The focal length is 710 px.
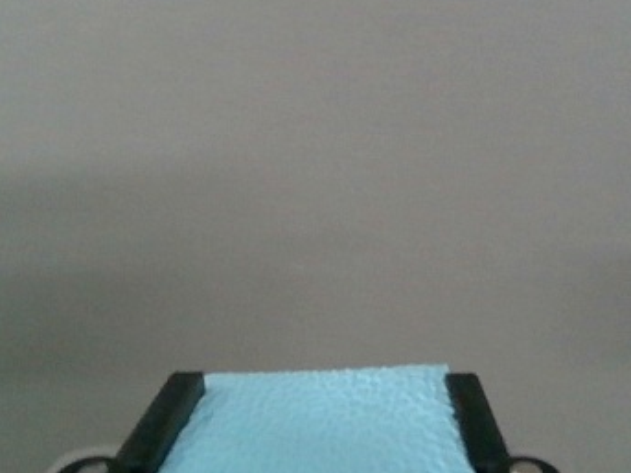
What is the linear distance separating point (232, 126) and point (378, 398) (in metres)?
0.317

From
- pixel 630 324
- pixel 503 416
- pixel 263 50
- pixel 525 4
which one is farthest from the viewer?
pixel 503 416

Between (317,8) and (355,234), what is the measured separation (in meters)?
0.144

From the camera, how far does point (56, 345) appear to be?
20.15 inches

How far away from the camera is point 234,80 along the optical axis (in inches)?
17.03

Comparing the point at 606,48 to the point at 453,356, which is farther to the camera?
the point at 453,356

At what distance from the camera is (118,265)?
0.486 meters

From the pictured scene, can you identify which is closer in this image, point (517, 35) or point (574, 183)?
point (517, 35)

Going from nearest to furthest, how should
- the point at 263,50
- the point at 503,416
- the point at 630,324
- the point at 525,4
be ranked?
the point at 525,4 → the point at 263,50 → the point at 630,324 → the point at 503,416

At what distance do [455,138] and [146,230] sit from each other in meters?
0.209

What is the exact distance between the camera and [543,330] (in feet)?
1.534

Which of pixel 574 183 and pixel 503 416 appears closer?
pixel 574 183

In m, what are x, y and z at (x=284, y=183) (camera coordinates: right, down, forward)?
(-0.019, -0.034, 0.452)

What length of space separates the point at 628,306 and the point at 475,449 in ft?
1.217

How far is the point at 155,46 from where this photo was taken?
431 millimetres

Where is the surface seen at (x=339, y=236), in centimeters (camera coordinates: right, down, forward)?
(1.6, -0.1, 46.1)

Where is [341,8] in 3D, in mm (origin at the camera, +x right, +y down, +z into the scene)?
(15, -135, 410)

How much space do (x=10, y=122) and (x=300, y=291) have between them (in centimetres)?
21.5

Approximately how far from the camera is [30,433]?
1.770ft

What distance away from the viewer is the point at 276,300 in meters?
0.482

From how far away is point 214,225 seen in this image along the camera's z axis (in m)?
0.468

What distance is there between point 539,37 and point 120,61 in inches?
10.00

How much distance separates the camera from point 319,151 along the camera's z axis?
0.443m
